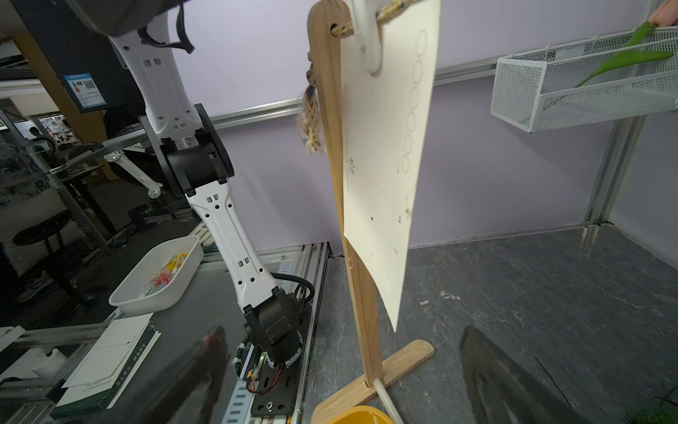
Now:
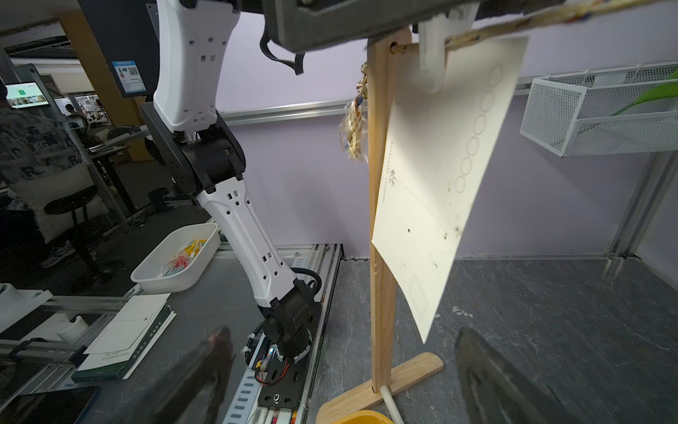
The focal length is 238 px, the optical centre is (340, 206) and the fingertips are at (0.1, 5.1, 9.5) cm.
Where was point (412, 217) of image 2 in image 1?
[373, 205]
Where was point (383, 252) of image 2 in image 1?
[354, 244]
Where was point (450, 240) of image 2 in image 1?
[403, 224]
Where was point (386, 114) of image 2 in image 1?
[337, 101]
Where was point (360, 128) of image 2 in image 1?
[316, 119]
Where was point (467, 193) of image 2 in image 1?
[411, 172]
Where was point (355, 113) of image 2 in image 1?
[308, 104]
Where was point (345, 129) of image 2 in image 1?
[302, 122]
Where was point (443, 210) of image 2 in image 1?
[395, 193]
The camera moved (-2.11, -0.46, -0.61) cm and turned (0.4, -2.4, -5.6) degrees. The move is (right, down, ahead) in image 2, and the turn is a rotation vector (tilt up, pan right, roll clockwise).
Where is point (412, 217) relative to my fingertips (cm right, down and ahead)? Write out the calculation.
Match in image 1: (373, 205)
Lens distortion: small
Corrected for the turn = (373, 205) rotated by (-0.4, 2.4, 5.6) degrees = (383, 210)
Shift in x = 383 - 412 = -29 px
Pixels from centre = 383 - 340 = 43 px
Depth = (focal length · move right - pixels from centre · move ahead) / shift = (238 · (-2.11) - 43 · (-0.61)) / (-29) = (-502.18 - (-26.23)) / (-29) = -475.95 / (-29) = 16.4 cm
Right of the camera = (x - centre x) · depth / focal length = (412 - 340) · 16.4 / 238 = 5.0 cm
Down from the camera = (y - centre y) · depth / focal length = (217 - 206) · 16.4 / 238 = 0.8 cm
From the fingertips = (right, down, depth) - fingertips = (5.0, 0.8, 16.4) - (0.1, 5.1, 9.5) = (4.9, -4.3, 6.9) cm
If I closed now, would that point be between the fingertips? no
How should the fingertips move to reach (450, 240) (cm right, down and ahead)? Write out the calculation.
Match in image 1: (403, 224)
Lens distortion: small
Corrected for the turn = (403, 224) rotated by (-0.4, 2.4, 5.6) degrees = (412, 233)
Shift in x = 412 - 450 = -38 px
Pixels from centre = 412 - 340 = 72 px
Depth = (focal length · move right - pixels from centre · move ahead) / shift = (238 · (-2.11) - 72 · (-0.61)) / (-38) = (-502.18 - (-43.92)) / (-38) = -458.26 / (-38) = 12.1 cm
Right of the camera = (x - centre x) · depth / focal length = (450 - 340) · 12.1 / 238 = 5.6 cm
Down from the camera = (y - centre y) · depth / focal length = (240 - 206) · 12.1 / 238 = 1.7 cm
From the fingertips = (right, down, depth) - fingertips = (5.6, 1.7, 12.1) - (0.1, 5.1, 9.5) = (5.5, -3.4, 2.6) cm
If I closed now, would that point be between the fingertips? no
